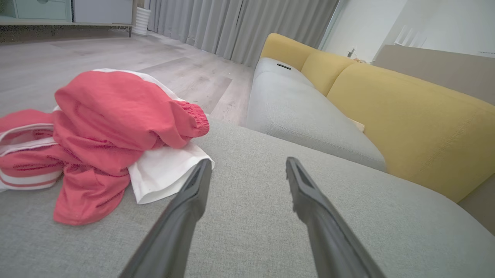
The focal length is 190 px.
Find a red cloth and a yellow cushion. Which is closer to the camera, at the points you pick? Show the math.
Red cloth: at (119, 119), depth ~ 19.9 cm
Yellow cushion: at (428, 122), depth ~ 70.2 cm
Compare the depths: 19.9 < 70.2
Closer: red cloth
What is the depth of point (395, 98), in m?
0.91
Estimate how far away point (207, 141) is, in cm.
36.6
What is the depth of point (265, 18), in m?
3.24
